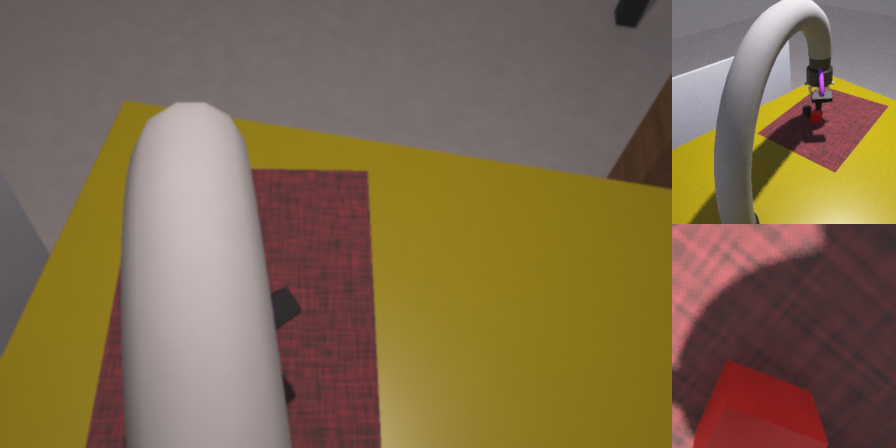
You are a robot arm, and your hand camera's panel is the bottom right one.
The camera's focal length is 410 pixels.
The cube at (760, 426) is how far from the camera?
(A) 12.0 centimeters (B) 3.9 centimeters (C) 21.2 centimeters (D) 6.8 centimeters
(A)
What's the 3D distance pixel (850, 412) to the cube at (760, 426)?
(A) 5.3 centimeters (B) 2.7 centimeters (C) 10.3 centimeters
(A)
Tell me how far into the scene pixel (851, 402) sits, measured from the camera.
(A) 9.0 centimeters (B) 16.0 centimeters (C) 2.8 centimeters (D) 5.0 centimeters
(B)
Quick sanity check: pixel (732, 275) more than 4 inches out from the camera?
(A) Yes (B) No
(A)
